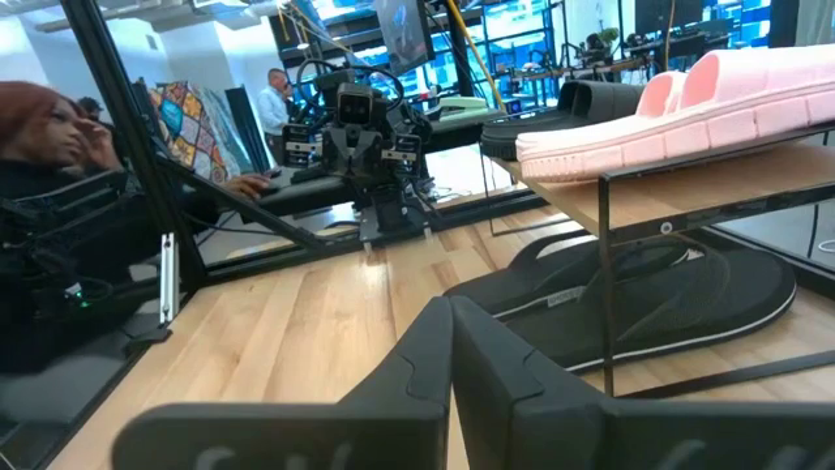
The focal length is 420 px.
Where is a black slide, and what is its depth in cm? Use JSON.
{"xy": [595, 102], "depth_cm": 46.7}
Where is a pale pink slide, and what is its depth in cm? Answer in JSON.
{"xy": [752, 93], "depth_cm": 24.8}
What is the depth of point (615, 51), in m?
3.805
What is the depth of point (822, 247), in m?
0.425
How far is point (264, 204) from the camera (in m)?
1.029
